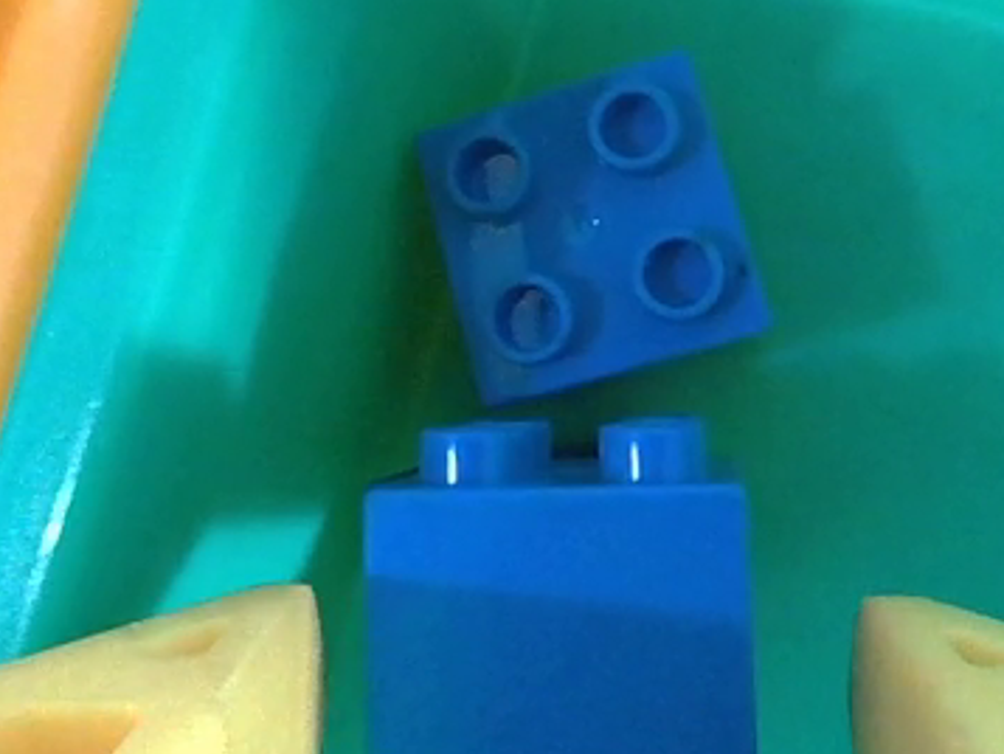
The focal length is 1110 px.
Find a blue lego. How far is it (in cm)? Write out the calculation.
Location: (561, 600)
Opposite edges: (370, 657), (749, 653)
Size in pixels = sqrt((749 - 370)**2 + (657 - 653)**2) = 379 px
Actual size ~ 3.1 cm
Depth = focal length * actual size / size in pixels = 1110 * 3.1 / 379 = 9.1 cm
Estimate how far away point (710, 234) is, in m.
0.114
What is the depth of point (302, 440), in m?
0.115
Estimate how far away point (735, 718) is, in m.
0.085
